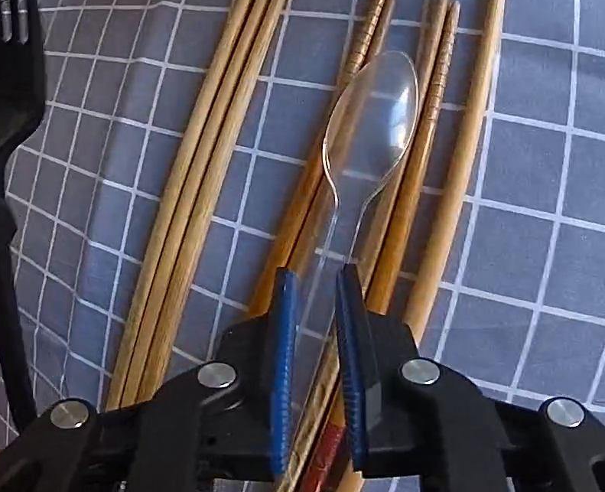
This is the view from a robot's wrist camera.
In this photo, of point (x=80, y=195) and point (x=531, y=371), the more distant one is point (x=80, y=195).
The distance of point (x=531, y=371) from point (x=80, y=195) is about twenty centimetres.
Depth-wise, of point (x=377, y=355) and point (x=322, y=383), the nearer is point (x=377, y=355).
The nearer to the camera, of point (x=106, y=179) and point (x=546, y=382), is point (x=546, y=382).
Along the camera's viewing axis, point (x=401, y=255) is fourteen centimetres out.
